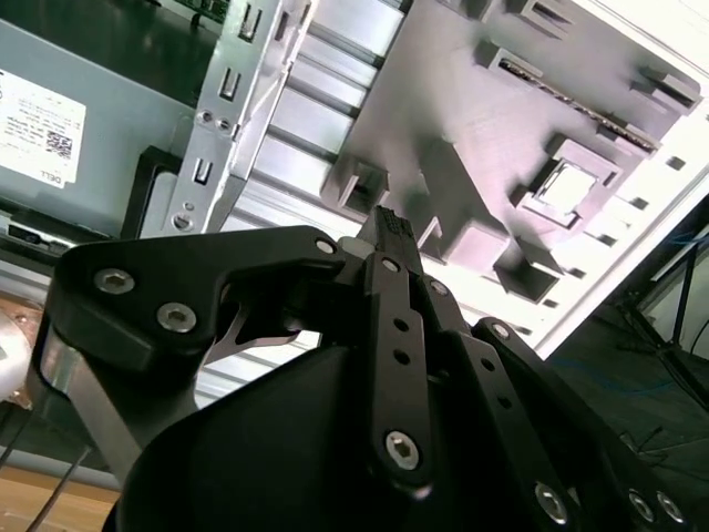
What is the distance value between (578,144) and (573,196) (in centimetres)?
4.2

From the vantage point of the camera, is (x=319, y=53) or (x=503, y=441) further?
(x=319, y=53)

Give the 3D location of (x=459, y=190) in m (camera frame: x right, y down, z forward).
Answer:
(0.064, -0.044, 0.264)

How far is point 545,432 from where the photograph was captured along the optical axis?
9.8 cm

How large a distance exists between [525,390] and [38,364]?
0.345 feet

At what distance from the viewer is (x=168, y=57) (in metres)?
0.277

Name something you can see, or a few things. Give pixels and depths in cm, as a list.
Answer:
- bright square (565, 186): 34.4 cm

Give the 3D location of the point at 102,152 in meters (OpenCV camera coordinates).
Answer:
(-0.108, -0.048, 0.188)

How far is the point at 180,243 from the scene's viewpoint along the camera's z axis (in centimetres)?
9.2

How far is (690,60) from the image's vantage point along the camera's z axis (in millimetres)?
311

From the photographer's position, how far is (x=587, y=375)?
1673 millimetres

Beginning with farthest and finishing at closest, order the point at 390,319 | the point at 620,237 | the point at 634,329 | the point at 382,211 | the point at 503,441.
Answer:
the point at 634,329 > the point at 620,237 > the point at 382,211 > the point at 390,319 > the point at 503,441

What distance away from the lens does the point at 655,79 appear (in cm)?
30.0

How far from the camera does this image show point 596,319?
1.506m

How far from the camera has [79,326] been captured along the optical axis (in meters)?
0.071

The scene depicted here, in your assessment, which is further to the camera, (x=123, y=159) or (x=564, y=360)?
(x=564, y=360)

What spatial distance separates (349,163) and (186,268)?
0.272m

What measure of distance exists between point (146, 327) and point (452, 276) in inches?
14.51
